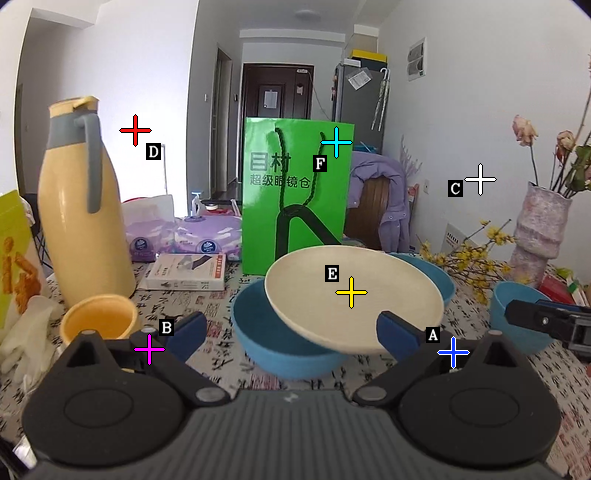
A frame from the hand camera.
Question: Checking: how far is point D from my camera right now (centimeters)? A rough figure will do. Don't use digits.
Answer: two hundred twenty-three centimetres

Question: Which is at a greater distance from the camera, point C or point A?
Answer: point C

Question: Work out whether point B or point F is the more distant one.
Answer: point F

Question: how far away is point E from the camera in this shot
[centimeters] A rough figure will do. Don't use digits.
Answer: thirty-one centimetres

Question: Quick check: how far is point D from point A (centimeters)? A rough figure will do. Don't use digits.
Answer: two hundred ninety-three centimetres

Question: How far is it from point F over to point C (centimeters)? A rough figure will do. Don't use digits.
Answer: one hundred sixteen centimetres

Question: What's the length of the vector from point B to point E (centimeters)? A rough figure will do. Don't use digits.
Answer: twenty-six centimetres

